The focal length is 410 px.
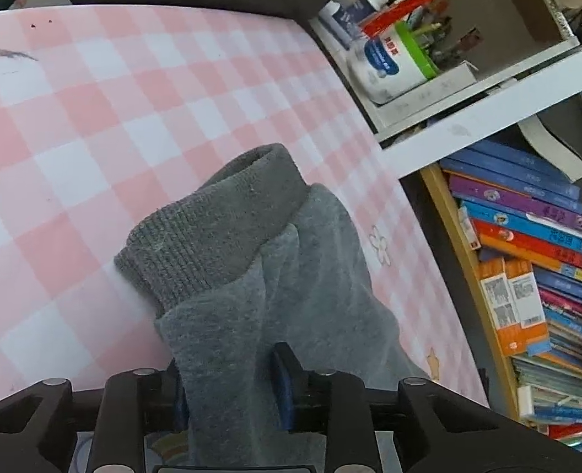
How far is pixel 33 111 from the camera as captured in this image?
0.459 ft

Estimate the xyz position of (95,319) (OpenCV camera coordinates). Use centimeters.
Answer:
(-7.0, 3.0, 13.5)

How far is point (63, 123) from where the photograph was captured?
0.151 meters

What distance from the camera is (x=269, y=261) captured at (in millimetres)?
148

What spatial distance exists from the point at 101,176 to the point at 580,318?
0.688 m

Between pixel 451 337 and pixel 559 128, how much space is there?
0.430 m

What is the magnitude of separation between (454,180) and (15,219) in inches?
21.49

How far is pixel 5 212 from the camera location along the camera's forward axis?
11.9 centimetres

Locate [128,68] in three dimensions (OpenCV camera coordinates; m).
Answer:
(-0.083, -0.091, 0.194)

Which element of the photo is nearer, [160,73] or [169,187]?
[169,187]

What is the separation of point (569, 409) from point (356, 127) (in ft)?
2.184

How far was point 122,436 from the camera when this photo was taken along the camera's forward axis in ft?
0.216

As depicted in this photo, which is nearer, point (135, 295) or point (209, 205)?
point (209, 205)

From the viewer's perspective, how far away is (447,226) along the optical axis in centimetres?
51.6

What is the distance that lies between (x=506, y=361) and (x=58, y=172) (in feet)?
2.153

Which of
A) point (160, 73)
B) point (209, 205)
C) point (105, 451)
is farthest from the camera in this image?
point (160, 73)

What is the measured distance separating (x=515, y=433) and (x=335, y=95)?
41.6cm

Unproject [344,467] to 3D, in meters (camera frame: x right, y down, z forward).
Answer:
(0.010, 0.039, 0.062)

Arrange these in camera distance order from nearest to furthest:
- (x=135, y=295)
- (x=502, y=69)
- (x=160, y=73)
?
(x=135, y=295)
(x=160, y=73)
(x=502, y=69)

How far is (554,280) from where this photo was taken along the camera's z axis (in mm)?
543

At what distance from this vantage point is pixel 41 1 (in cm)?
21.1

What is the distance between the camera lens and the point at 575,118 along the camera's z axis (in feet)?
1.910

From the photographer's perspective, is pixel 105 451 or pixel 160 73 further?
pixel 160 73
